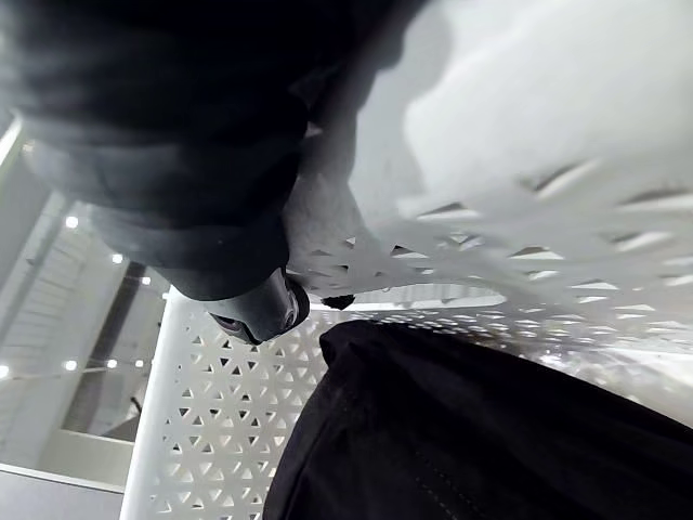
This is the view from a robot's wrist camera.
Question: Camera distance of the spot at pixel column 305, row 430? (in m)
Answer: 0.189 metres

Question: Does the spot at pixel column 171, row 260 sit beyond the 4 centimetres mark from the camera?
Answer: yes

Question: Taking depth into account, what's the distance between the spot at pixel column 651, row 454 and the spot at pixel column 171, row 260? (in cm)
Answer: 20.0 centimetres

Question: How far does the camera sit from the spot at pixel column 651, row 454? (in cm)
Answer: 13.6 centimetres

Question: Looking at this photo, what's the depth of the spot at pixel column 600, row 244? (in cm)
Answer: 6.1 centimetres

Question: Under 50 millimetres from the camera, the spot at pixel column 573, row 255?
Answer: no

